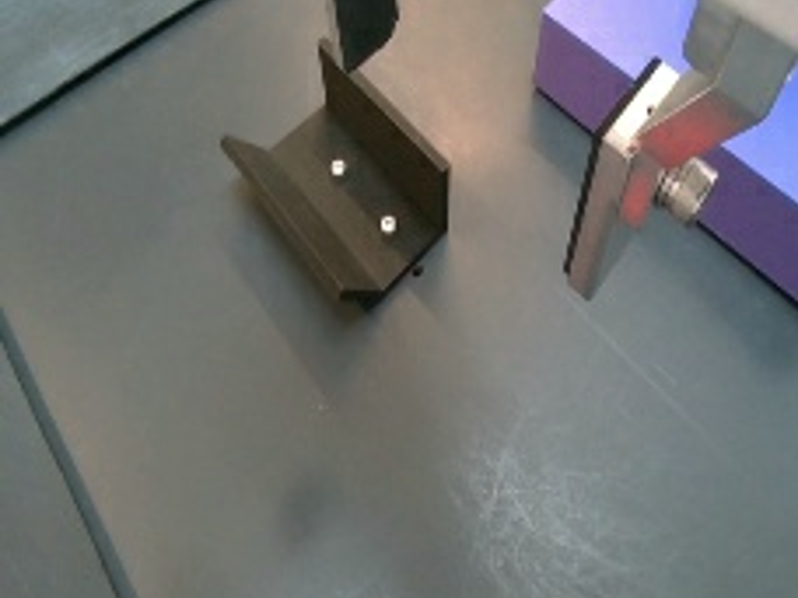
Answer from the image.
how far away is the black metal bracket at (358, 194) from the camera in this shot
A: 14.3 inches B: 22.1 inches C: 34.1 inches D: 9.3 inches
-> A
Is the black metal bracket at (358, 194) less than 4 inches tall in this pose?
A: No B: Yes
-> B
